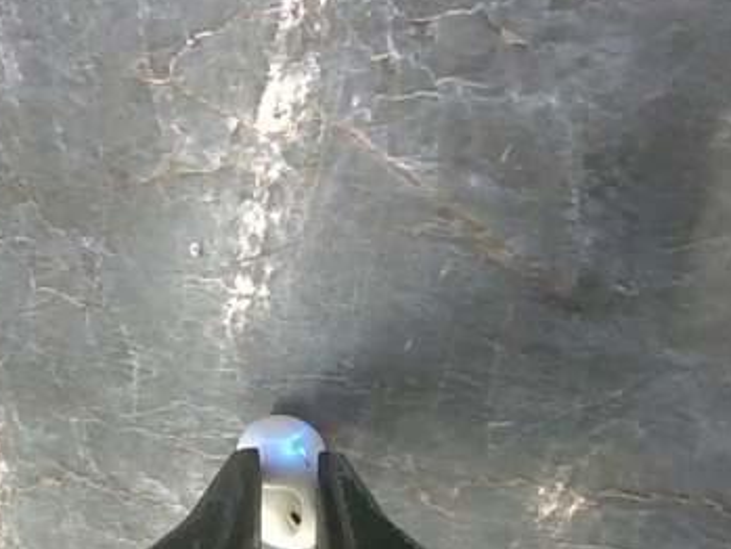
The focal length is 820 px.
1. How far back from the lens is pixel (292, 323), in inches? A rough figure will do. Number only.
6
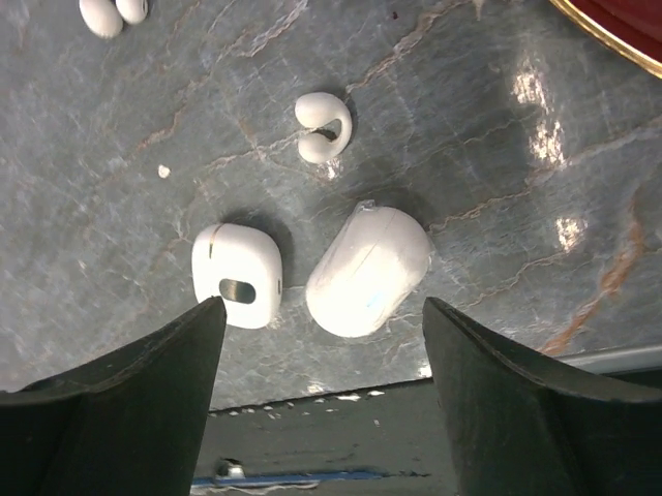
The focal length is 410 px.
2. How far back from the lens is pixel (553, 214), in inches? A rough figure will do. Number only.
6
